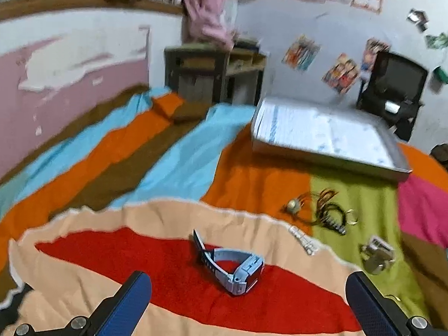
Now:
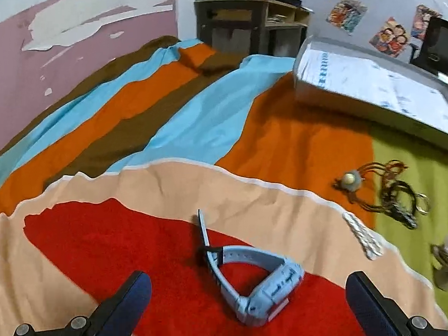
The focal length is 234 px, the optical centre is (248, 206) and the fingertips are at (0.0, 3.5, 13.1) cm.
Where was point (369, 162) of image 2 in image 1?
[307, 192]
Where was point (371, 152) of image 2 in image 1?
[309, 185]
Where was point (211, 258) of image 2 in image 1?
[208, 255]
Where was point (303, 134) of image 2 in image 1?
[259, 176]
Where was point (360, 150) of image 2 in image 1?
[301, 184]
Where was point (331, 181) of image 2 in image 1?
[280, 207]
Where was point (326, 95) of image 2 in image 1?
[274, 148]
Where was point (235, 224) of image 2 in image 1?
[218, 238]
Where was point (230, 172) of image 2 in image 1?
[211, 205]
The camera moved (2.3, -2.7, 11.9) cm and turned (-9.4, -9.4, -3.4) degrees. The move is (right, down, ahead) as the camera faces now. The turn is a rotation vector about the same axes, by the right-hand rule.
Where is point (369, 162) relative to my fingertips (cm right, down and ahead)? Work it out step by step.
In image 1: (307, 192)
Lens distortion: too large to triangulate
Depth by eye ≈ 26.5 cm
Right of the camera ≈ 15.3 cm
Down from the camera ≈ -5.6 cm
From the fingertips = (right, down, depth) − fingertips = (15.3, -5.6, 26.5) − (0.0, 3.5, 13.1) = (15.3, -9.1, 13.4) cm
If I closed now, would that point be between the fingertips? no
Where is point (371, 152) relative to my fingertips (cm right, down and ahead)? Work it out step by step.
In image 1: (309, 185)
Lens distortion: too large to triangulate
Depth by eye ≈ 27.3 cm
Right of the camera ≈ 16.3 cm
Down from the camera ≈ -7.2 cm
From the fingertips = (right, down, depth) − fingertips = (16.3, -7.2, 27.3) − (0.0, 3.5, 13.1) = (16.3, -10.7, 14.2) cm
If I closed now, would that point be between the fingertips? no
